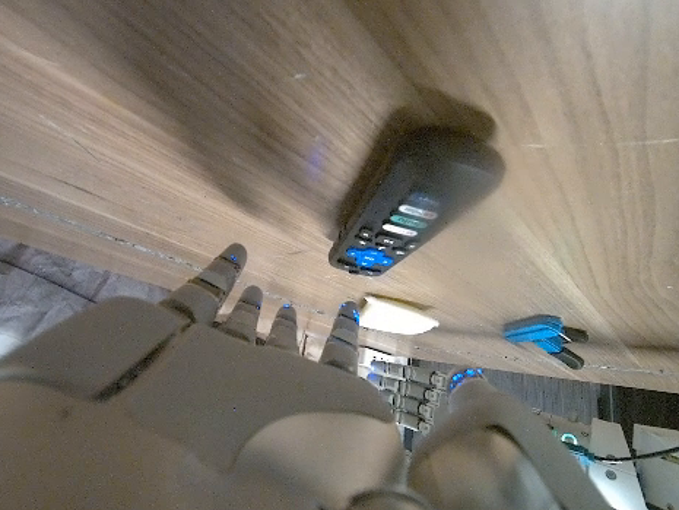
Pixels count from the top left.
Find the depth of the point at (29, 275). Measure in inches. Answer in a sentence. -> Along the camera's viewing axis, the point at (29, 275) is 18.6 in out.
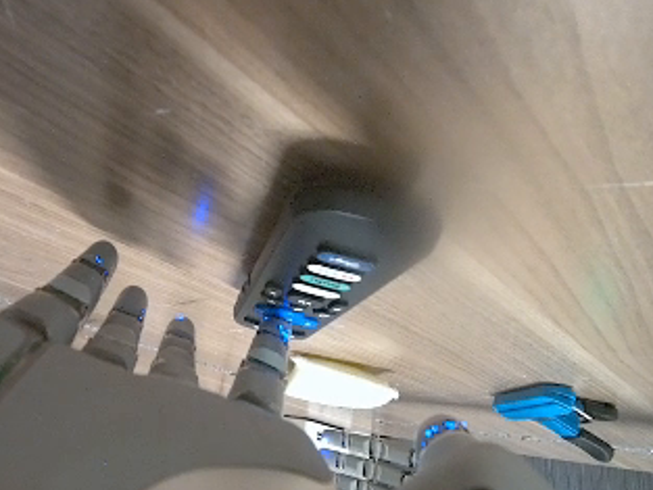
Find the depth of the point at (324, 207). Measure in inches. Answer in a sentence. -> Along the camera's viewing axis, the point at (324, 207) is 5.1 in out.
